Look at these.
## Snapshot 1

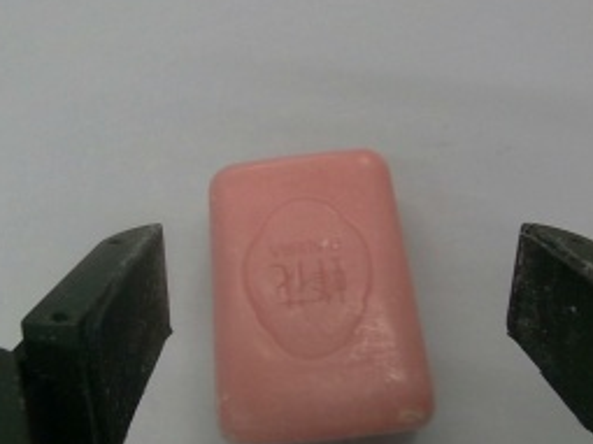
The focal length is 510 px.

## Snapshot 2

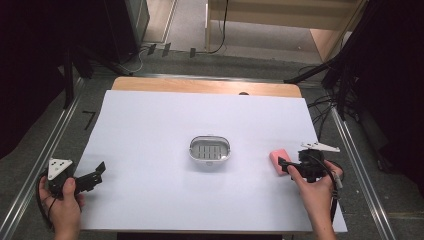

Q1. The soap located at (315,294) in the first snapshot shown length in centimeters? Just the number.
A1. 7.4

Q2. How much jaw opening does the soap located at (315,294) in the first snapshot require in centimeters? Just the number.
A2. 5.0

